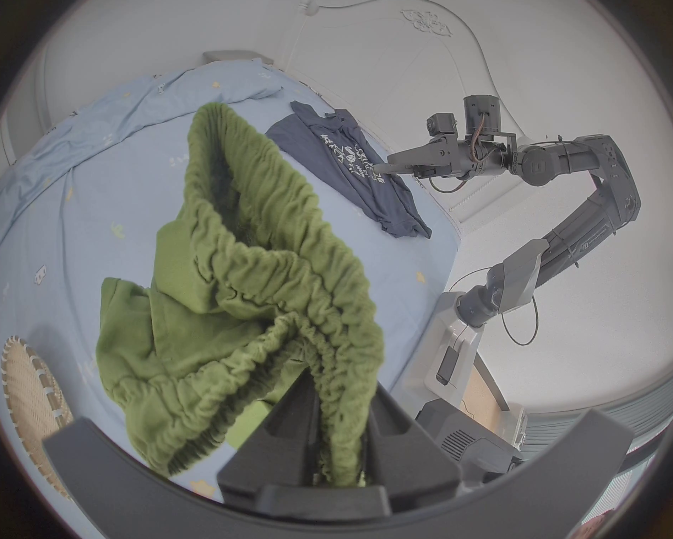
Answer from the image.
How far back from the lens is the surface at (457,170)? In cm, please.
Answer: 18.0
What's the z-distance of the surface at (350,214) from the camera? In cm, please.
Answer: 44.1
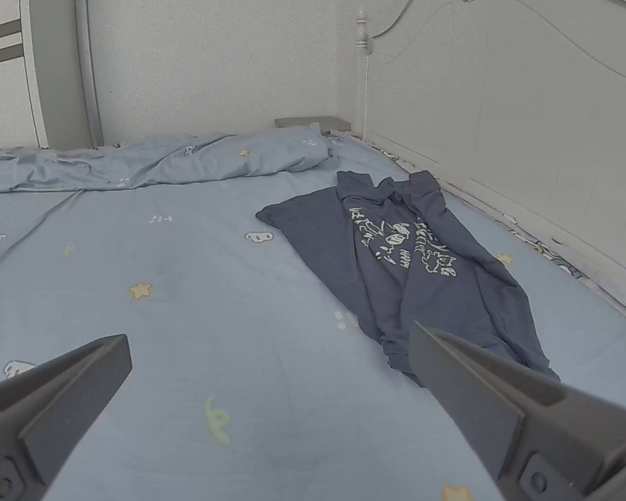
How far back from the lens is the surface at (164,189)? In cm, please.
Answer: 74.1
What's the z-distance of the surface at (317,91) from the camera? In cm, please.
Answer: 173.8
